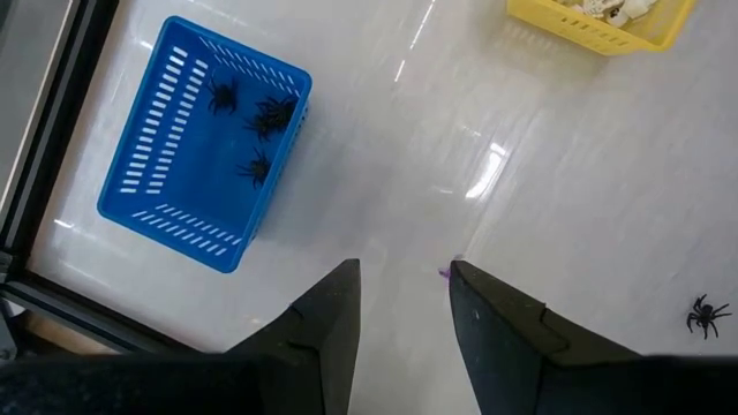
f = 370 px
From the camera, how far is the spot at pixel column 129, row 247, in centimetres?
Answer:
33.0 cm from the camera.
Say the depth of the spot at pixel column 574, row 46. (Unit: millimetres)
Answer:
That's 288 mm.
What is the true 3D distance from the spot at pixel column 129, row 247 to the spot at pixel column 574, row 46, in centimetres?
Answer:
Around 40.9 cm, point to point.
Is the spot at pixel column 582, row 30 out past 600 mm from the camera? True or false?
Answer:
false
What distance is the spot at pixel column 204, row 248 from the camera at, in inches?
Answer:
The depth is 10.9 in.
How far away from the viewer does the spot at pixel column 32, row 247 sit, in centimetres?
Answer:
33.7 cm from the camera.
